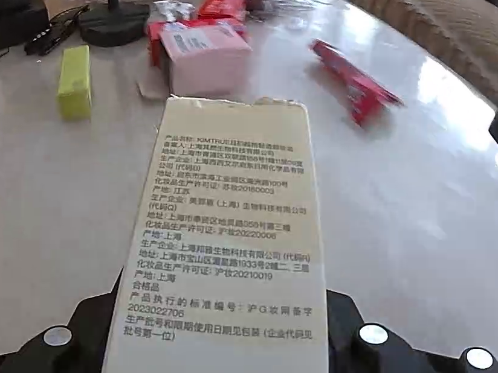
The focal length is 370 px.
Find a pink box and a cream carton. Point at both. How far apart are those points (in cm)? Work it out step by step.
Pink box: pixel (205, 61), depth ≈ 31.9 cm
Cream carton: pixel (223, 244), depth ≈ 8.0 cm
Offset in the image plane ≈ 11.8 cm
Depth offset = 31.9 − 8.0 = 23.9 cm
Distance = √(offset in the image plane² + depth offset²) = √(11.8² + 23.9²) = 26.7 cm
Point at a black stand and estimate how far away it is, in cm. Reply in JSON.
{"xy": [111, 21], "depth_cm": 43.8}
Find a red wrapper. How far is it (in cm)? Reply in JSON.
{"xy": [357, 85], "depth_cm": 33.2}
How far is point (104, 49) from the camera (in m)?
0.421
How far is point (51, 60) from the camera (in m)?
0.402
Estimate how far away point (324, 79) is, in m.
0.383
